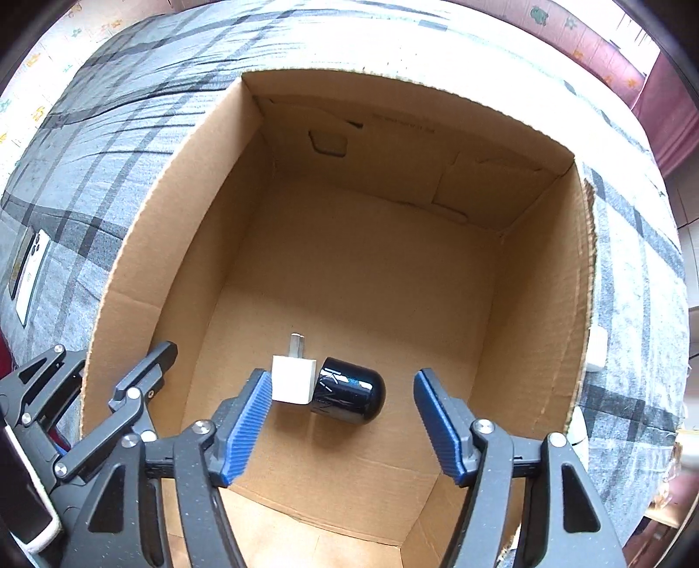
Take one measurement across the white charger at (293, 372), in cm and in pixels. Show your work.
Actual size ≈ 4.6 cm
Endpoints: (293, 333), (293, 403)
Size in pixels = 403 − 333 = 70 px
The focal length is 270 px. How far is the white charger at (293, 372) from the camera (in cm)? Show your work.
Distance from the camera = focal length × actual size / size in pixels = 270 × 4.6 / 70 = 17.7 cm
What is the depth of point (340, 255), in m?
0.205
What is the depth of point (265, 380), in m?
0.108
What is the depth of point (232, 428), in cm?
7.3
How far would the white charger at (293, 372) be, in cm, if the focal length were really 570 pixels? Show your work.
Distance from the camera = focal length × actual size / size in pixels = 570 × 4.6 / 70 = 37.5 cm
